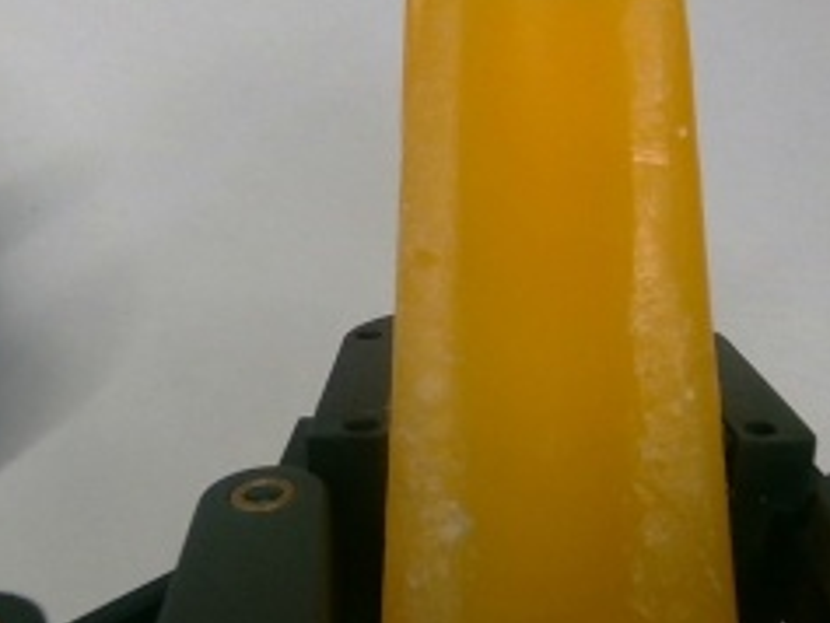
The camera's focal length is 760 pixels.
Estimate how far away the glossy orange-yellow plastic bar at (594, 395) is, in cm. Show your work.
Actual size ≈ 3.2 cm
Endpoints: (393, 395), (716, 395)
Size in pixels = 716 − 393 = 323 px
Depth = focal length × actual size ÷ size in pixels = 760 × 3.2 ÷ 323 = 7.5 cm
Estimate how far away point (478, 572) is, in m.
0.070
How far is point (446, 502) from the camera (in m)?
0.073
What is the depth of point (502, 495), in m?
0.072
